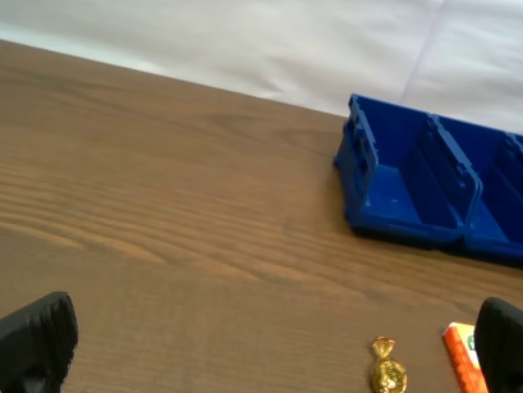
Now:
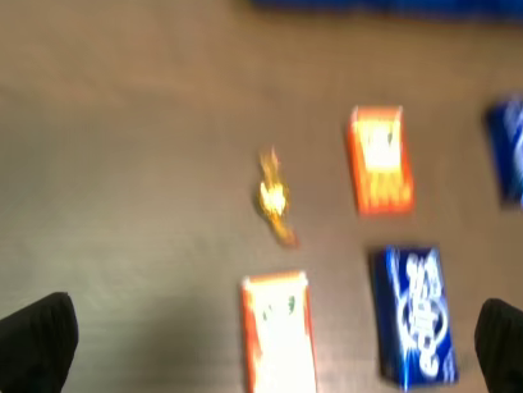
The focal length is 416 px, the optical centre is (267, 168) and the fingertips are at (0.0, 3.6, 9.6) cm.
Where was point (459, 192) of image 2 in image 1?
out of view
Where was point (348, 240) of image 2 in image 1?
out of view
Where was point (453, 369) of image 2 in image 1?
out of view
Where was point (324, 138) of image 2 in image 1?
[426, 338]
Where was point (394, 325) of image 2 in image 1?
out of view
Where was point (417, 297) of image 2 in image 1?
out of view
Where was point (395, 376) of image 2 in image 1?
out of view
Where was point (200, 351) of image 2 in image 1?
out of view
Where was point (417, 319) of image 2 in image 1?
out of view
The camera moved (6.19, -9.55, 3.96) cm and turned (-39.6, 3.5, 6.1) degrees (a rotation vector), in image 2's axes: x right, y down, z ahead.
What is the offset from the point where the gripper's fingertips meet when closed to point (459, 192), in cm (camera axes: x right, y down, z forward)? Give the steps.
Match in image 1: out of view, so can't triangulate
Estimated depth ≈ 29.9 cm
Right of the camera = (x - centre x) · depth / focal length = (459 - 267) · 29.9 / 416 = 13.8 cm
Down from the camera = (y - centre y) · depth / focal length = (192 - 168) · 29.9 / 416 = 1.7 cm
From the fingertips = (right, down, depth) - fingertips = (13.8, 1.7, 29.9) - (0.0, 3.6, 9.6) = (13.8, -1.9, 20.3) cm
Between the fingers? no
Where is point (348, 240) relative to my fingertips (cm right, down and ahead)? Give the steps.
Match in image 1: out of view, so can't triangulate
Estimated depth ≈ 26.9 cm
Right of the camera = (x - centre x) · depth / focal length = (348 - 267) · 26.9 / 416 = 5.2 cm
Down from the camera = (y - centre y) · depth / focal length = (240 - 168) · 26.9 / 416 = 4.7 cm
From the fingertips = (right, down, depth) - fingertips = (5.2, 4.7, 26.9) - (0.0, 3.6, 9.6) = (5.2, 1.1, 17.3) cm
Between the fingers? no
